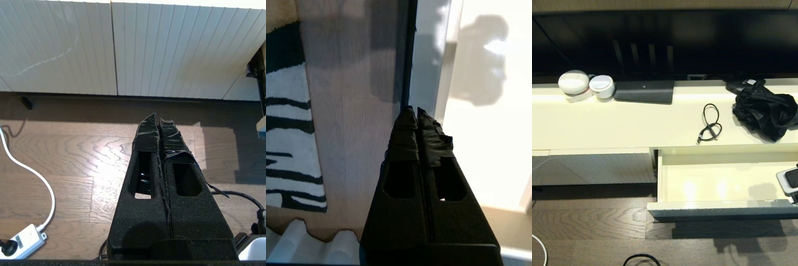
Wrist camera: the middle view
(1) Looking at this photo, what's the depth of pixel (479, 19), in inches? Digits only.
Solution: 9.5
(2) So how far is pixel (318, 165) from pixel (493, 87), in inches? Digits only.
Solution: 23.0
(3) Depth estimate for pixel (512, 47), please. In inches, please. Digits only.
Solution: 9.9
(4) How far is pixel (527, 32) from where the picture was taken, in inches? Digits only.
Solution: 9.6
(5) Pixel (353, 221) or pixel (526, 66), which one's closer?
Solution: pixel (526, 66)
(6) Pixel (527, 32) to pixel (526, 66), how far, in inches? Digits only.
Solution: 1.3
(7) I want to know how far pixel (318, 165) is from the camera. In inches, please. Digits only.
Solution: 29.0
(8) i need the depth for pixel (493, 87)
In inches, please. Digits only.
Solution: 10.8
